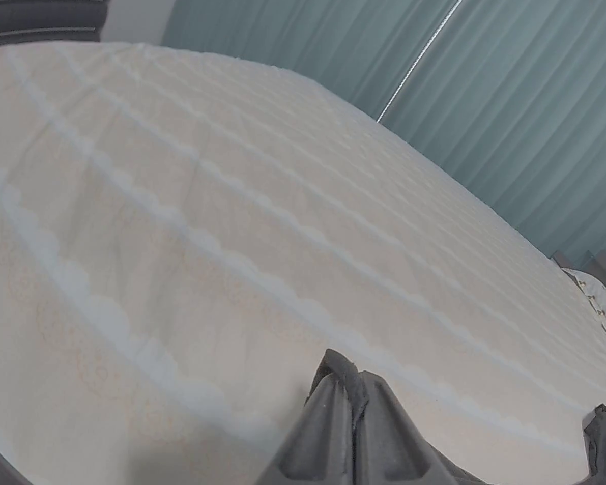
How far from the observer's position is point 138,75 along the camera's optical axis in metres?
0.314

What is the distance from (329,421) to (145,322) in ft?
0.320

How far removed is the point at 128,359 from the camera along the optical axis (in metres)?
0.103

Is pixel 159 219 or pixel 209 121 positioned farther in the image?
pixel 209 121

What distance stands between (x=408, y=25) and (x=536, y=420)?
148.9 cm

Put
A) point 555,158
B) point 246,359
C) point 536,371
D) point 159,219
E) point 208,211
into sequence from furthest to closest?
point 555,158
point 536,371
point 208,211
point 159,219
point 246,359

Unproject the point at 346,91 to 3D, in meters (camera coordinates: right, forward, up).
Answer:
(0.200, 1.245, 0.781)

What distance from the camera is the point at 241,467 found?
9.0cm

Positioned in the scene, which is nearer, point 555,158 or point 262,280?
point 262,280

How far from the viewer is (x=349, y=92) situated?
124.0cm

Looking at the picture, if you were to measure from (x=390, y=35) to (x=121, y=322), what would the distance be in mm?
1469

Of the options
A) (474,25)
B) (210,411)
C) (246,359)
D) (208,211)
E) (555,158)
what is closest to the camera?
(210,411)

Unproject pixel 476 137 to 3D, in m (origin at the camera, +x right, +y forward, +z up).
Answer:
(0.845, 1.085, 0.535)

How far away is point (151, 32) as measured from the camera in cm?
143.6

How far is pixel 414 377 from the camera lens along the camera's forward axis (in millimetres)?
158

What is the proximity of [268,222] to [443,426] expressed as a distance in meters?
0.194

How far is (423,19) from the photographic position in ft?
3.072

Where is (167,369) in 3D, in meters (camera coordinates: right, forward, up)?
(-0.062, 0.108, -0.055)

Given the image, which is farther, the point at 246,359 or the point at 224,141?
the point at 224,141

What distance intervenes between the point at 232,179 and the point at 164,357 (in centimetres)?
16.3

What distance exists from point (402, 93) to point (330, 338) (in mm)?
1346

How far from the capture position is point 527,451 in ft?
0.431

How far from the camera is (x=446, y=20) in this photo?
894 mm
